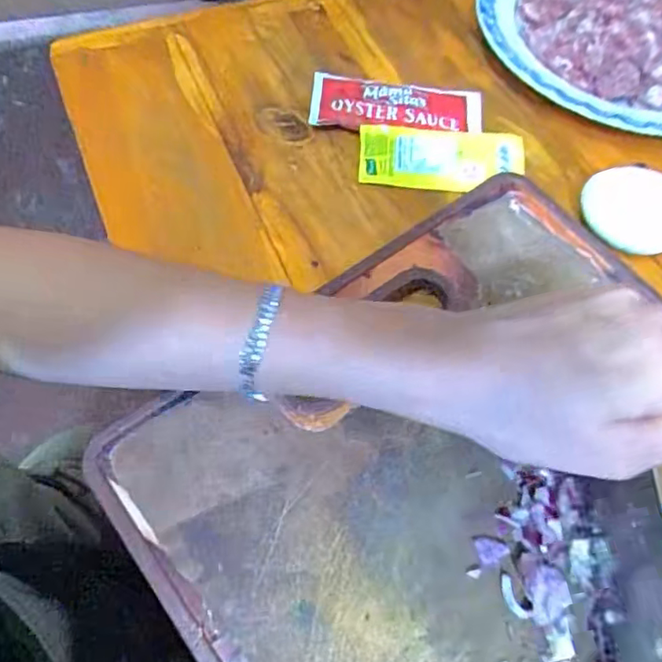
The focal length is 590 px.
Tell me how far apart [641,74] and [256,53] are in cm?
25.8

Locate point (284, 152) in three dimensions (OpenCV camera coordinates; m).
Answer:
(-0.030, -0.116, 0.385)

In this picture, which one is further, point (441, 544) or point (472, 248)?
point (472, 248)

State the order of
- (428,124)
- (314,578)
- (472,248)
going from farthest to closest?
1. (428,124)
2. (472,248)
3. (314,578)

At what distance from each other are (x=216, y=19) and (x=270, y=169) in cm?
14.1

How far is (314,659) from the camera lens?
242mm

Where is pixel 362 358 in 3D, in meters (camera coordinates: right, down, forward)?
(0.012, 0.010, 0.215)

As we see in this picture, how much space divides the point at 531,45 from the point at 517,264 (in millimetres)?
177

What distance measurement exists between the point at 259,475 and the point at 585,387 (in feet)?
0.489

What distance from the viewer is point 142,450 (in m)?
0.277

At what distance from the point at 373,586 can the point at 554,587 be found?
0.075m

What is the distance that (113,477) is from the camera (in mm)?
269

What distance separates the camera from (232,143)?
0.384 meters

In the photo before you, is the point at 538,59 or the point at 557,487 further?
the point at 538,59

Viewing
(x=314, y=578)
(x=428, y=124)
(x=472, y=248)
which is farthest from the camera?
(x=428, y=124)

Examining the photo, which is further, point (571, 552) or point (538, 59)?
point (538, 59)

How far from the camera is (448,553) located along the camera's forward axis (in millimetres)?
261

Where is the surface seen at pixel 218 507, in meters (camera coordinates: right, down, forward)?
(-0.050, 0.079, 0.267)

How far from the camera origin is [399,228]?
0.356m

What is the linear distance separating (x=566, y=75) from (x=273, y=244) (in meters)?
0.230

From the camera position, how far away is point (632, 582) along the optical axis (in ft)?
0.821

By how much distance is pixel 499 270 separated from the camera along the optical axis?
0.333 meters

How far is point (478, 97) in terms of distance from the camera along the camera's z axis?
41.2 cm
